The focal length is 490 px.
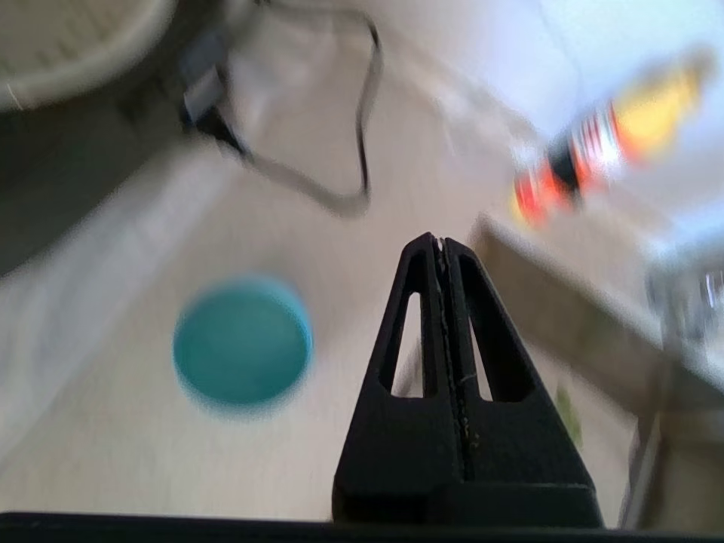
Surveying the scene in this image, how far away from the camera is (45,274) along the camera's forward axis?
434 mm

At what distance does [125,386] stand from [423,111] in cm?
42.5

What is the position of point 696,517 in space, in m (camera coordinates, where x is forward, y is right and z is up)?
(0.571, 0.415, -0.306)

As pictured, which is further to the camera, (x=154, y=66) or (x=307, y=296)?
(x=307, y=296)

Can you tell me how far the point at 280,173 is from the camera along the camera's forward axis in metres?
0.52

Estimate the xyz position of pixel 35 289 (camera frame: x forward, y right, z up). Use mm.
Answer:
(429, -277, -16)

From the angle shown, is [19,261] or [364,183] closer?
[19,261]

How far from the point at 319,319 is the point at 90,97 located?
0.26 m

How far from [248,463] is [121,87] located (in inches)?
12.26

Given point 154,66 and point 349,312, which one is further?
point 349,312

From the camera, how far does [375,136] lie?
551 millimetres

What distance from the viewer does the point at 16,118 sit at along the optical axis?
29.8 cm

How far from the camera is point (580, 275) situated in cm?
56.3

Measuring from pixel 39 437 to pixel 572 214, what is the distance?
58.5 centimetres

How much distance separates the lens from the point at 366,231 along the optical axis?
52.1cm

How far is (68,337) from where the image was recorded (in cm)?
42.6

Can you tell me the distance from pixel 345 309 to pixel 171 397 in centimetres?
17.5

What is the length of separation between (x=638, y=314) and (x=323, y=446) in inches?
15.54

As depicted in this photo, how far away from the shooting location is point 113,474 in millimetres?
408

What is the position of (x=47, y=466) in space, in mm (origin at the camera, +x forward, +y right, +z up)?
(401, -250, -155)

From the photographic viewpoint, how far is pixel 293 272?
0.49 meters
